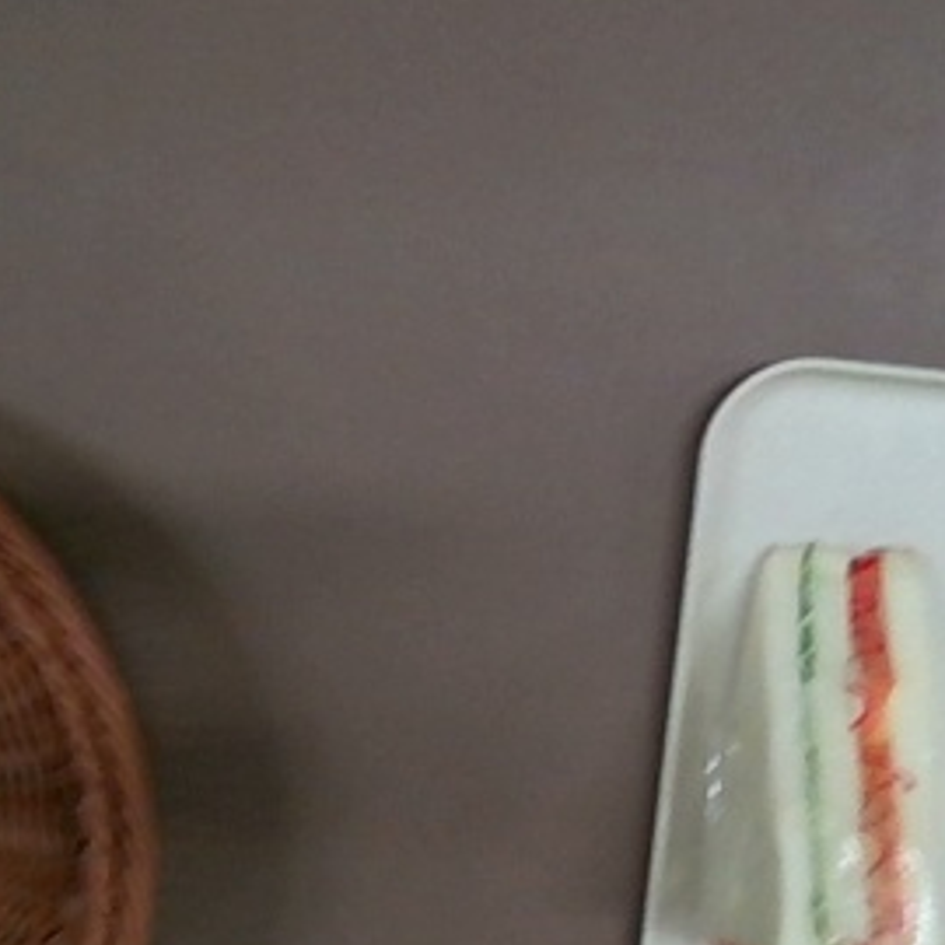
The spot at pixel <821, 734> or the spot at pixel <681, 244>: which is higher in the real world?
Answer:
the spot at pixel <821, 734>
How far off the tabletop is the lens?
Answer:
0.449 m
